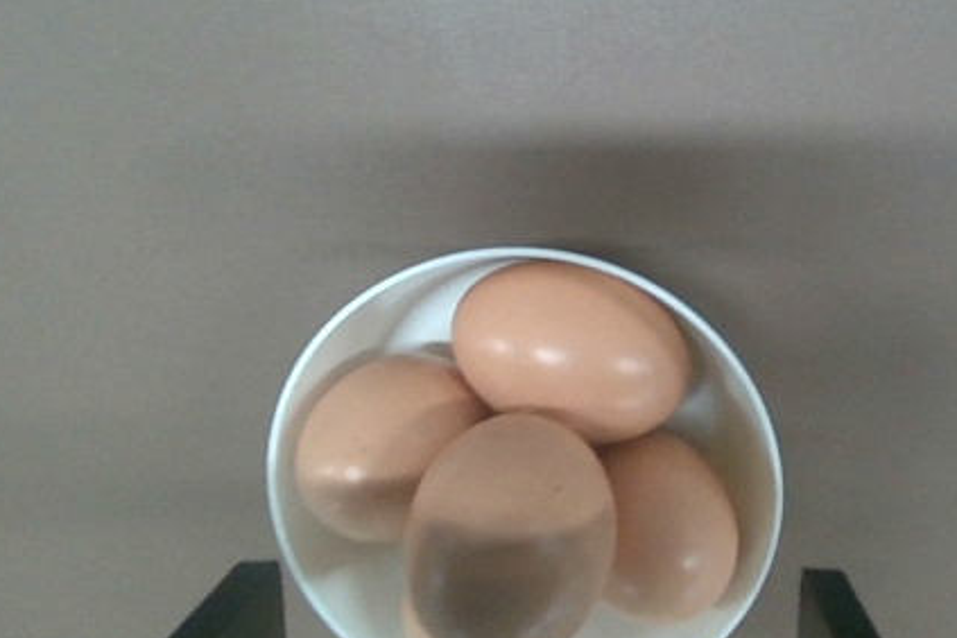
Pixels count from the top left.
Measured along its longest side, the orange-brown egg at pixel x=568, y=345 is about 2.2 inches.
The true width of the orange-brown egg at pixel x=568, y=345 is 1.4 inches.
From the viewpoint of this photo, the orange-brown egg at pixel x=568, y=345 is 7.8 inches away.
